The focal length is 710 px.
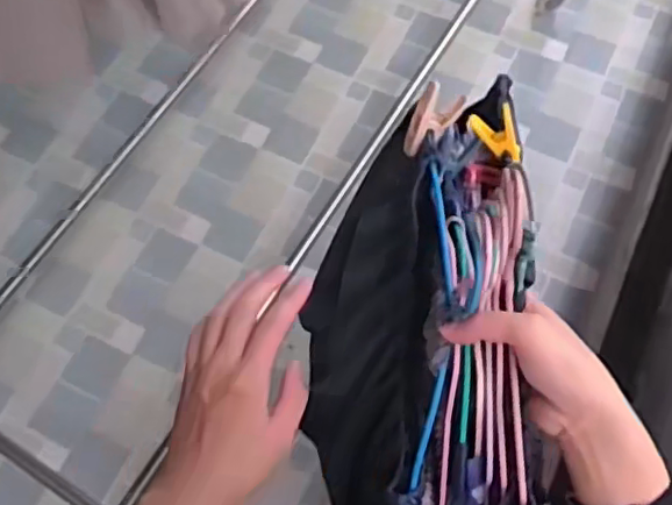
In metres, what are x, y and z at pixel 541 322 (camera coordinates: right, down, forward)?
(0.121, 0.041, 0.419)

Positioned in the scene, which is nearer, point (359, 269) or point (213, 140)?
point (359, 269)

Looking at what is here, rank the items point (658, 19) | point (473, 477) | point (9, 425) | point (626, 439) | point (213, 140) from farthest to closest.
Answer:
1. point (658, 19)
2. point (213, 140)
3. point (9, 425)
4. point (473, 477)
5. point (626, 439)

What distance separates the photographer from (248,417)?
1.434 feet

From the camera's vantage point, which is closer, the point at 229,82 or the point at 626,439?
the point at 626,439

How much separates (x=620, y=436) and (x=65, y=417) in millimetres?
1273

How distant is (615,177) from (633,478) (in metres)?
1.411

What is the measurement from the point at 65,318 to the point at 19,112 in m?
0.516

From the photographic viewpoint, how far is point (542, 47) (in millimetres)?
1817

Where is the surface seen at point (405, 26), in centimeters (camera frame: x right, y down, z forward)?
(18.1, -59.1, 185.6)

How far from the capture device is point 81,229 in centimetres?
152.2

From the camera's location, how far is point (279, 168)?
166.8 centimetres

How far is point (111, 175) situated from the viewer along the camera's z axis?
1.570 metres

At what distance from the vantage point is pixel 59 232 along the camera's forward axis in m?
1.499

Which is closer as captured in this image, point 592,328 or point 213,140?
point 592,328

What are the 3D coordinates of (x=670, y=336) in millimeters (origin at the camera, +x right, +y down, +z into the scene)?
(581, 146, 1235)

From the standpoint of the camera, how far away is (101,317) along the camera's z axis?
1519 mm

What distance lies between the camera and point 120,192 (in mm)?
1571

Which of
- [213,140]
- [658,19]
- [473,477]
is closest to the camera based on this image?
[473,477]

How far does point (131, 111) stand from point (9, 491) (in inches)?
33.73

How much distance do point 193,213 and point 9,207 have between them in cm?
42.2

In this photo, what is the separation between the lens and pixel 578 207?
1674 mm

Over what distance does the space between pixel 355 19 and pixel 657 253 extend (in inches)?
37.72
